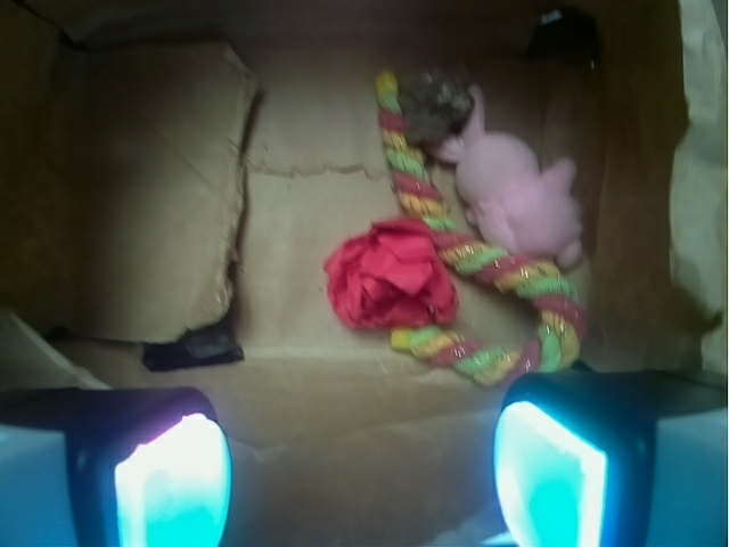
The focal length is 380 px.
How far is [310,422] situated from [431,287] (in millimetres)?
75

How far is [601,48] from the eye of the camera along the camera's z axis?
0.488 ft

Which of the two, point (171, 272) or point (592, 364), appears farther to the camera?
point (171, 272)

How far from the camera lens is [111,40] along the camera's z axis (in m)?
0.187

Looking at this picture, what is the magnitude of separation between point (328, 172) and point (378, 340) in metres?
0.092

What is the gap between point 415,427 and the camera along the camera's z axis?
136 mm

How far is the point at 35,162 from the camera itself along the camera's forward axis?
17.8cm

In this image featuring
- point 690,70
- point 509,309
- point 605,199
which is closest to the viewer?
point 690,70

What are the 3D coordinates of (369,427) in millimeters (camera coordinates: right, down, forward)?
(9, 57, 141)

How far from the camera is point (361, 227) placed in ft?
0.650

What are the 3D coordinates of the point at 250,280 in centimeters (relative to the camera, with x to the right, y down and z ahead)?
(-5.0, 0.1, 19.5)

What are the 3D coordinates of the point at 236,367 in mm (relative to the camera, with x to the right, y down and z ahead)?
(-56, 45, 190)

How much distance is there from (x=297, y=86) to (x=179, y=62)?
0.062 metres

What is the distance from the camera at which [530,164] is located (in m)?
0.163

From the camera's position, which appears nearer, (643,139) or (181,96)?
(643,139)

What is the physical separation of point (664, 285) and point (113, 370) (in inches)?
9.09

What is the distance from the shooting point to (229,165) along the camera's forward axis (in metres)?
0.189

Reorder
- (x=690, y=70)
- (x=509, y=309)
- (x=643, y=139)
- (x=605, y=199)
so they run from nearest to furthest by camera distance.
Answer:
(x=690, y=70), (x=643, y=139), (x=605, y=199), (x=509, y=309)

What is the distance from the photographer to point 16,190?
170 mm

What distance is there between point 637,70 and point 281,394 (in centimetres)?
19.7

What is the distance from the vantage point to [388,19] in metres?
0.186

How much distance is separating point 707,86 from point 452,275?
127 mm
